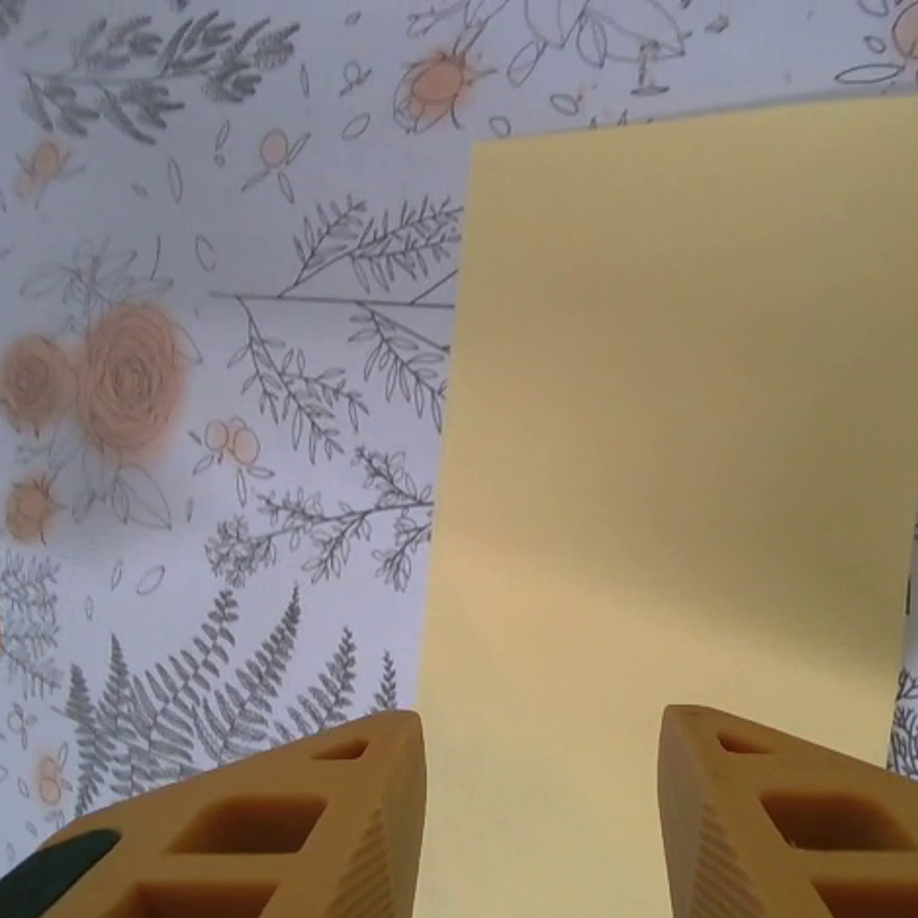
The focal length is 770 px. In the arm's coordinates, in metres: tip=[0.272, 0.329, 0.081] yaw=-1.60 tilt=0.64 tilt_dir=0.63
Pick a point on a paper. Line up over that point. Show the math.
Paper: at (699, 302)
Going straight down, the gripper lands at: (681, 648)
Gap right in the image ~ 0.005 m
Gap up in the image ~ 0.069 m
Image right, in the arm's axes = (cos(yaw), sin(yaw)) = (cos(-1.60), sin(-1.60)) = (-0.029, -1.000)
Image up, in the arm's axes = (-sin(yaw), cos(yaw)) = (1.000, -0.029)
Move = gap right * image right + gap up * image up = 0.005 * (-0.029, -1.000) + 0.069 * (1.000, -0.029) = (0.069, -0.007) m
Target = tip + move = (0.272, 0.329) + (0.069, -0.007) = (0.341, 0.322) m
Distance to move = sqrt(0.069**2 + (-0.007)**2) = 0.069 m
Lined up before moving (within 0.02 m)? 0.069 >= 0.02, so no
